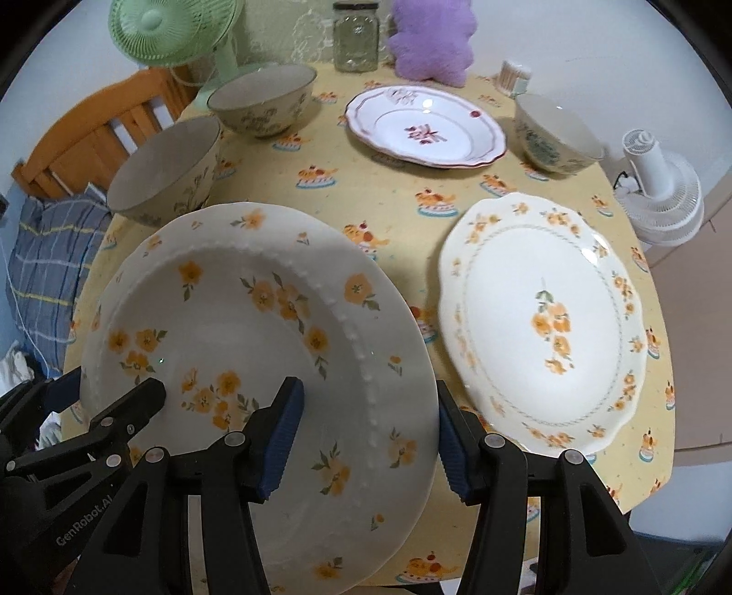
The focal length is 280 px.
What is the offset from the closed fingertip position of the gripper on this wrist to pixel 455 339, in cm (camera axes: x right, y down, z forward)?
(5.3, -2.1, 3.2)

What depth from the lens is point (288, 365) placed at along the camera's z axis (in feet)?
0.42

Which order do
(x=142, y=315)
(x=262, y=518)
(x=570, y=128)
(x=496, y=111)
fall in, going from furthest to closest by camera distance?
(x=496, y=111), (x=570, y=128), (x=142, y=315), (x=262, y=518)

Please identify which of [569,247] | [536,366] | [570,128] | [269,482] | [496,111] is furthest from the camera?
[496,111]

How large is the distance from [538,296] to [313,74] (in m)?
0.32

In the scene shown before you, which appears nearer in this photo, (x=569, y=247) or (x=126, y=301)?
(x=126, y=301)

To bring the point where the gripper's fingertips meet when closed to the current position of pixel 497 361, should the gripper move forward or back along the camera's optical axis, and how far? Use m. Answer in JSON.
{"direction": "forward", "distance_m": 0.049}

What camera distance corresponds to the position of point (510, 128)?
0.979 ft

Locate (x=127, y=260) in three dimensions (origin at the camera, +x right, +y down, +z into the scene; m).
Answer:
(-0.140, -0.032, 0.121)

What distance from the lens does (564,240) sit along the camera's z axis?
207 millimetres

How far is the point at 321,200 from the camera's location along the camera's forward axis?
0.778 feet

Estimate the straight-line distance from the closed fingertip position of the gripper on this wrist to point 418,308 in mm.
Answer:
92

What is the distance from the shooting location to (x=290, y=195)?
240mm

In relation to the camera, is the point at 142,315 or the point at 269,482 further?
the point at 142,315

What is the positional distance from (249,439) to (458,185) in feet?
0.89

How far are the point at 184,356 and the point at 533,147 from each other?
1.216 ft

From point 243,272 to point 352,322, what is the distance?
0.06 m

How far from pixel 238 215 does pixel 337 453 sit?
0.391 ft

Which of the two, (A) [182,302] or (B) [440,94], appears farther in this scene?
(B) [440,94]

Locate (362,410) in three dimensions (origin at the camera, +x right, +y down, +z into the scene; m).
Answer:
(-0.001, 0.037, 0.104)

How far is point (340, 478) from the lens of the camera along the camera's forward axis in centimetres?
10.3

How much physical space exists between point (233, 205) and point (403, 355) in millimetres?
108

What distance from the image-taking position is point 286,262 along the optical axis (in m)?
0.12

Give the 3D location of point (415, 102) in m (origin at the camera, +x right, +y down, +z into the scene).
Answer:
(0.065, -0.267, 0.280)

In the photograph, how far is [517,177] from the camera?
25.9 centimetres

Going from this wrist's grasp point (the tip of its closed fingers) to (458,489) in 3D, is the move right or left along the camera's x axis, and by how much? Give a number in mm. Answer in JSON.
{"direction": "right", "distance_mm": 27}

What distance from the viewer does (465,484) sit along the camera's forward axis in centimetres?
6.5
